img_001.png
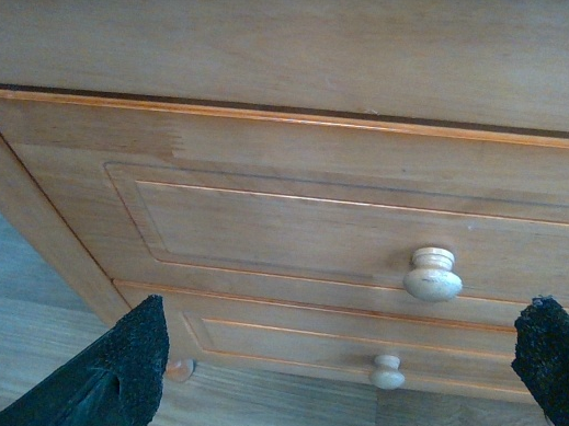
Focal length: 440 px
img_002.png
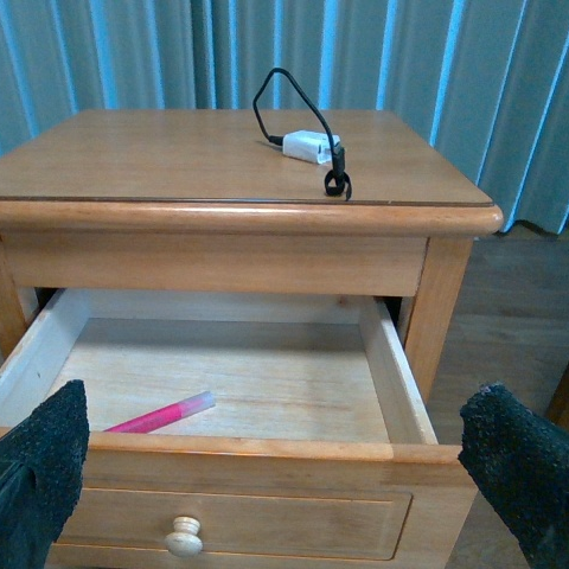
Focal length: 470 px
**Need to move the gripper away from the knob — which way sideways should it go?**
right

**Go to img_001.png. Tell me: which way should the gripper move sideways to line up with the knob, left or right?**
right

